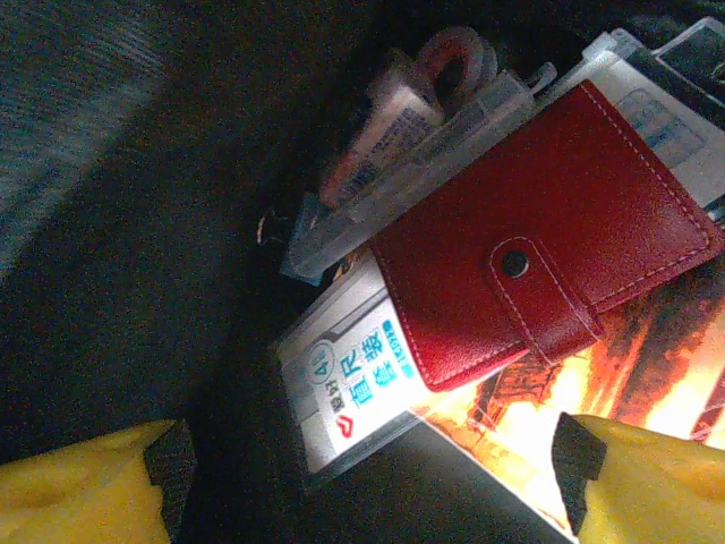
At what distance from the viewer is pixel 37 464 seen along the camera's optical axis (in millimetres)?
71

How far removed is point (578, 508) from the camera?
0.274 feet

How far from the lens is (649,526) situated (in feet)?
0.206

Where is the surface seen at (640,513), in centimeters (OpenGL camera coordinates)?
(4.1, -3.5, -6.5)

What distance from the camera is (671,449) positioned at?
0.237ft

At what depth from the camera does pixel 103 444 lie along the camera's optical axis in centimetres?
7.8

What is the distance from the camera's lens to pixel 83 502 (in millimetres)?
61

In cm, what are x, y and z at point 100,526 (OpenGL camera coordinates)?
(-3.8, -3.6, -6.4)

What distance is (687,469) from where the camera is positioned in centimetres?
6.9

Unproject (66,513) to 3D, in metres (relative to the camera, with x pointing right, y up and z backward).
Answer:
(-0.039, -0.031, -0.058)

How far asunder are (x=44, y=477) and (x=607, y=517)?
0.092 m

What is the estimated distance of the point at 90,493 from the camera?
63mm

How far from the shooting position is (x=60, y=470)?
0.071 m

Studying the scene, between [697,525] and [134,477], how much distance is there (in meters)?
0.080
